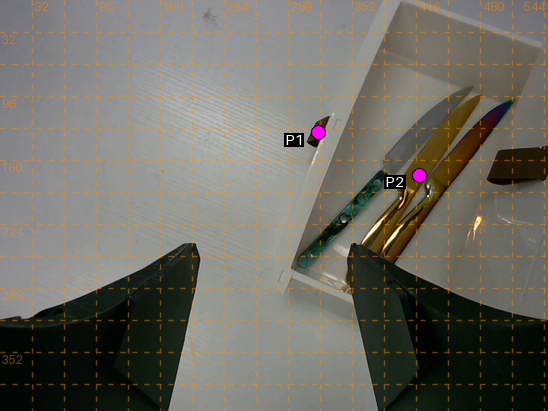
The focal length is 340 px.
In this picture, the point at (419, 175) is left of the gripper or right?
Right.
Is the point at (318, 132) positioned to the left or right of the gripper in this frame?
Right.
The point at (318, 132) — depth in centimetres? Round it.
29 centimetres.
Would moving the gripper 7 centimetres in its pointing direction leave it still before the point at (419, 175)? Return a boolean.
True
